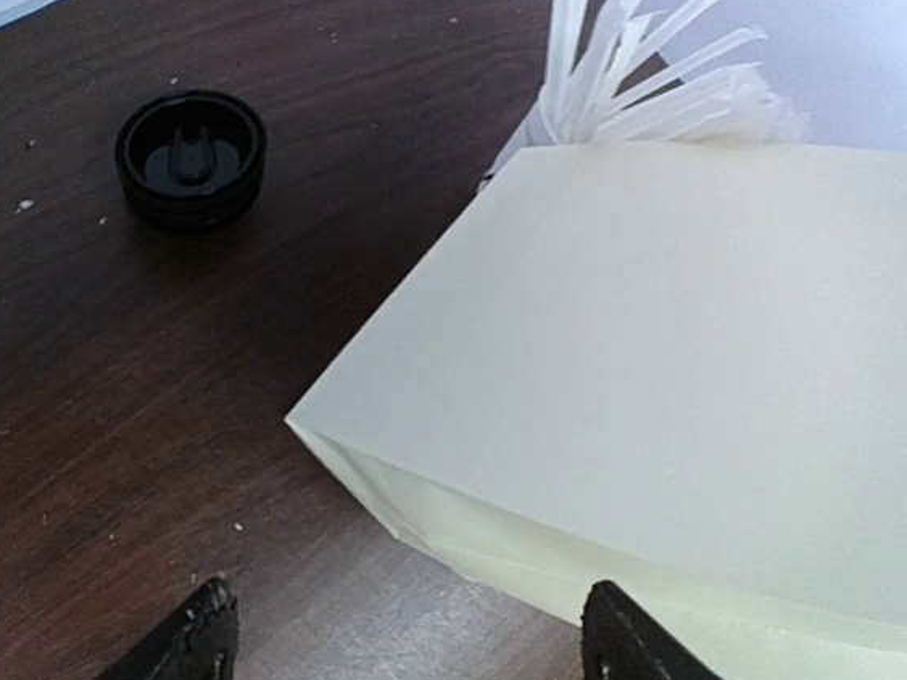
Q1. Operator question: is the black lid at [189, 147] to the gripper's left in this view? Write 1 for yes and 0 for no.
A1. 1

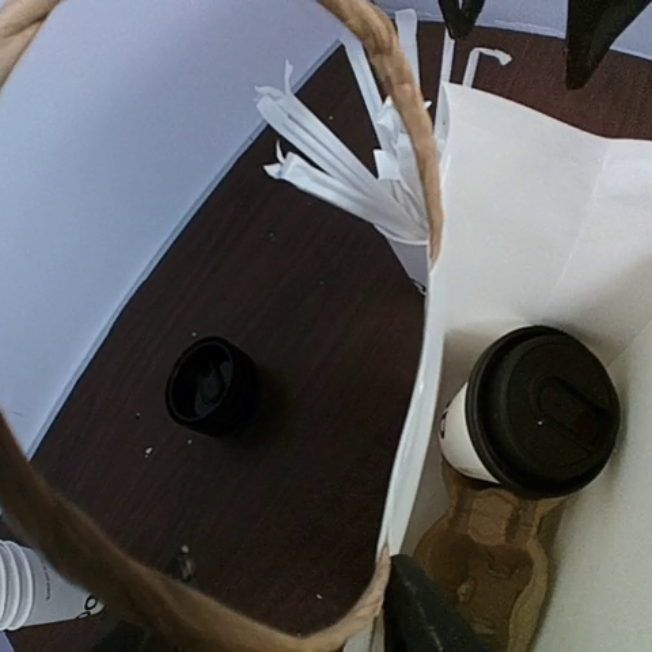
Q2. Operator question: is the takeout coffee at [560, 393] to the gripper's left in this view? Write 1 for yes and 0 for no.
A2. 0

